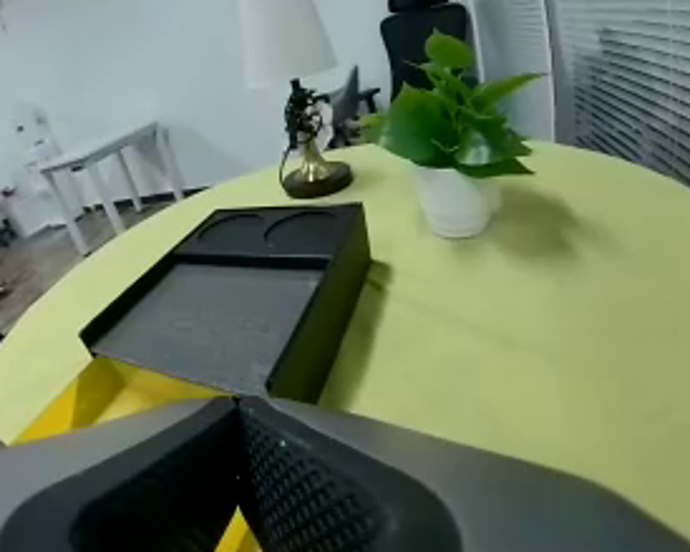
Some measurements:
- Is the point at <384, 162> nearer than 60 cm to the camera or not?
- No
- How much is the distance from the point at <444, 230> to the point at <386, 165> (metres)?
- 0.290 m
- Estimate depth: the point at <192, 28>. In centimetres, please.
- 216.6 cm
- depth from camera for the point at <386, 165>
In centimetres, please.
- 71.9 cm
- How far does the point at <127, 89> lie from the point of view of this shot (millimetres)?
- 2471 mm
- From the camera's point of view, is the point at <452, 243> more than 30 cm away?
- Yes
